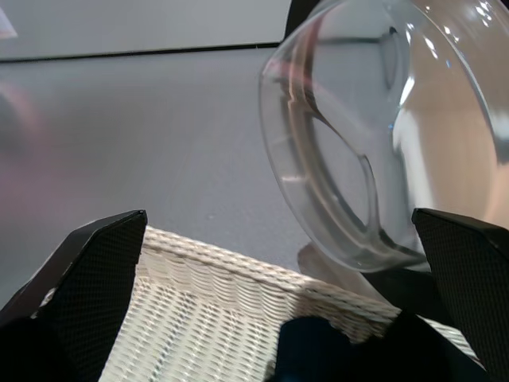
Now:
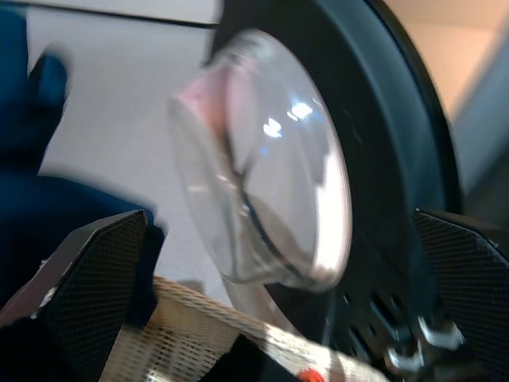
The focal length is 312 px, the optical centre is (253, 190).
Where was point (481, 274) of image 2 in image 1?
on the gripper
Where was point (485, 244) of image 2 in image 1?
on the gripper
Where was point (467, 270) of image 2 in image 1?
on the gripper
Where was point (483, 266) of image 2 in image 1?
on the gripper
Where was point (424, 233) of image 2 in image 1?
on the gripper
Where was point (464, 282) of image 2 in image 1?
on the gripper
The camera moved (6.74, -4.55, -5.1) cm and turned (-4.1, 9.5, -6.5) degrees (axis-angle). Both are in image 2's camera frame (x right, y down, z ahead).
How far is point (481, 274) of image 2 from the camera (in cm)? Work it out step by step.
In image 1: it moves with the camera, so can't triangulate
Depth ≈ 7.5 cm
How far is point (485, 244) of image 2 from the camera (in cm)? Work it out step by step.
In image 1: it moves with the camera, so can't triangulate
Depth ≈ 7.4 cm
